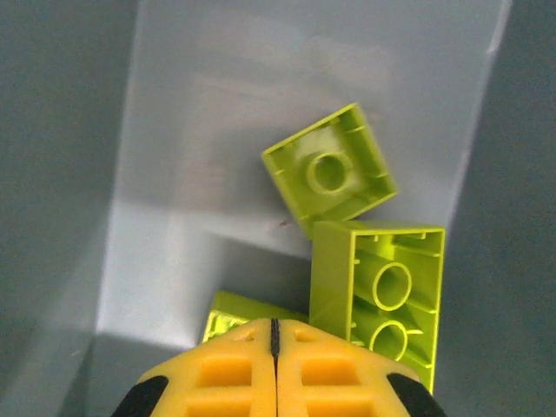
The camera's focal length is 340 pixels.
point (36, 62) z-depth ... 69 millimetres
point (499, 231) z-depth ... 111 millimetres
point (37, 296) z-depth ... 85 millimetres
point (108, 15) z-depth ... 94 millimetres
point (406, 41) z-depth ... 122 millimetres
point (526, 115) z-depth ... 109 millimetres
